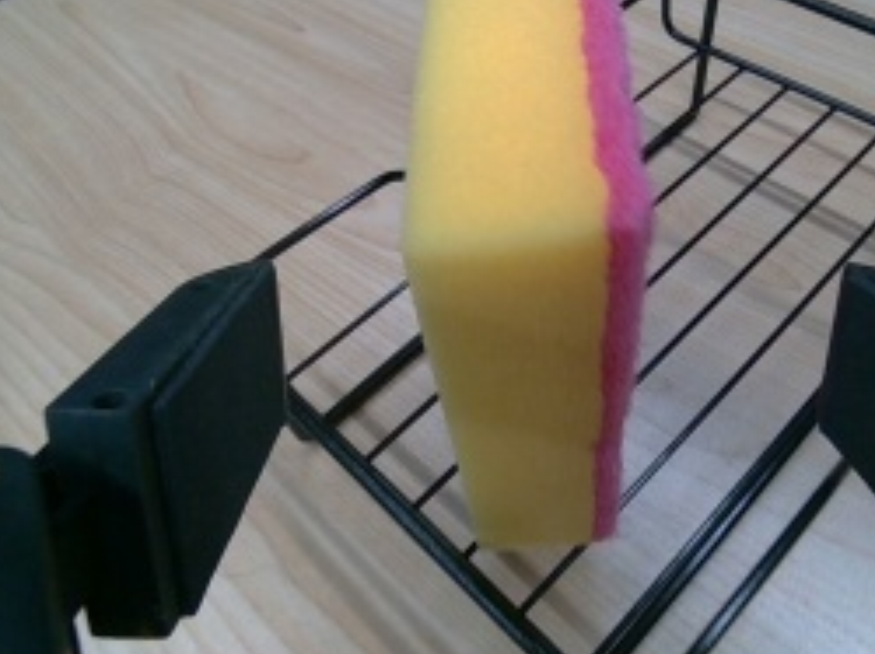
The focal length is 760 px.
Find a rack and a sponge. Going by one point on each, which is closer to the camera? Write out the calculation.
Rack: pixel (806, 187), depth: about 27.6 cm
Sponge: pixel (526, 232), depth: about 8.8 cm
Compare the depths: 8.8 < 27.6
Answer: sponge
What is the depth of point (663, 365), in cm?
23.7
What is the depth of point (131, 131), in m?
0.338
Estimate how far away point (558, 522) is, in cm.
15.4
